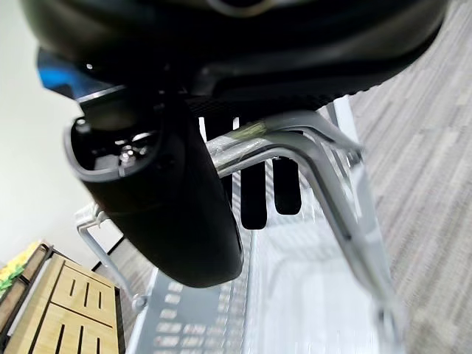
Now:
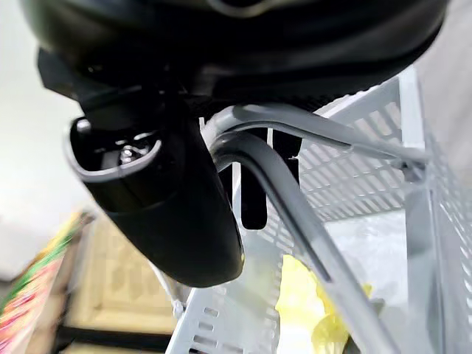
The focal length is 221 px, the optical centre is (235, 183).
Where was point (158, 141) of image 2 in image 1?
moved
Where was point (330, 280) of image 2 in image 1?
moved
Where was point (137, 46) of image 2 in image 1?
on the gripper
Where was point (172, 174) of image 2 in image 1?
on the gripper
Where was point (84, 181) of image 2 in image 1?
on the gripper
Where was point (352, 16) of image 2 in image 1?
on the gripper
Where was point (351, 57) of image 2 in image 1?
on the gripper
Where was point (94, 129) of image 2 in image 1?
on the gripper
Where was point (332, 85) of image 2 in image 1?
on the gripper
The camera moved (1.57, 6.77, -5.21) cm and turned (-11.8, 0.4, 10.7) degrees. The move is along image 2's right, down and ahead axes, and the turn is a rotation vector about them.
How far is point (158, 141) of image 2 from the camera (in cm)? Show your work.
Same point in image 1: it moved, so can't triangulate
Depth by eye ~ 5.5 cm
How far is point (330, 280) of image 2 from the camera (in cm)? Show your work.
Same point in image 1: it moved, so can't triangulate
Depth by eye ~ 8.3 cm
